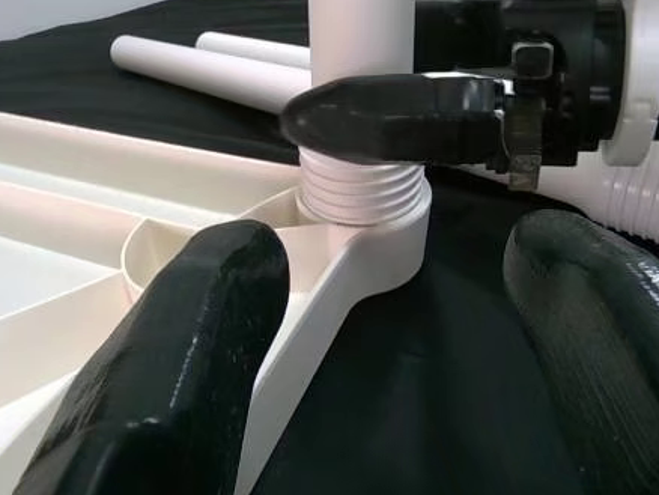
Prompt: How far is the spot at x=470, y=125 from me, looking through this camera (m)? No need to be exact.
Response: Estimated at 0.17 m.

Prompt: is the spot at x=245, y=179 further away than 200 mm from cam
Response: yes

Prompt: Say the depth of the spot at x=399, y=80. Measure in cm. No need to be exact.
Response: Estimated at 17 cm.

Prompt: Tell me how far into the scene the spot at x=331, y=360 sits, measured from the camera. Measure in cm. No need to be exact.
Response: I'd estimate 23 cm.

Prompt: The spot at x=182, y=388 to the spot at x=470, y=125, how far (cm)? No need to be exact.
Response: 13 cm or so.

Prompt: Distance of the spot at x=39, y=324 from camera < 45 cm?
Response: yes

